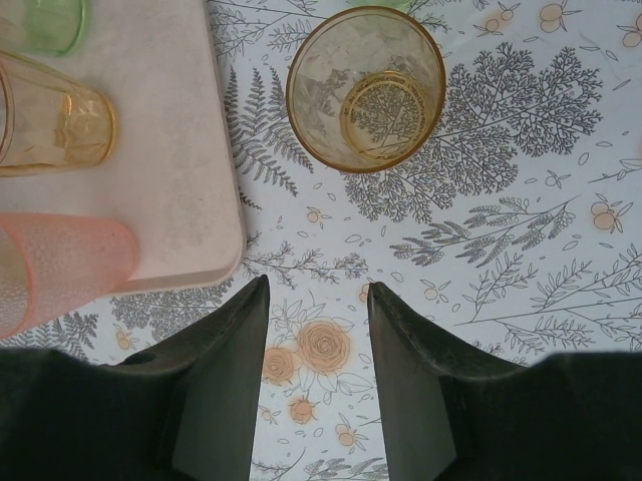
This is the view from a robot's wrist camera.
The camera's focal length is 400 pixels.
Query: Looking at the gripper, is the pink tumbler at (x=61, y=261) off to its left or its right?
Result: It's left for the pink tumbler at (x=61, y=261).
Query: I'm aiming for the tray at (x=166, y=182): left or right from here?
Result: That's left.
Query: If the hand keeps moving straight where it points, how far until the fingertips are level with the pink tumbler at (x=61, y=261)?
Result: The pink tumbler at (x=61, y=261) is 6.2 centimeters ahead.
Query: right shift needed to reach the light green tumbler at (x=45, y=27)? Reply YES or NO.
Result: NO.
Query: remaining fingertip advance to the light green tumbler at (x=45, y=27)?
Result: 23.6 centimeters forward.
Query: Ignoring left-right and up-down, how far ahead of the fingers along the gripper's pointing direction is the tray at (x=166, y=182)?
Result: About 14.3 centimeters, forward only.
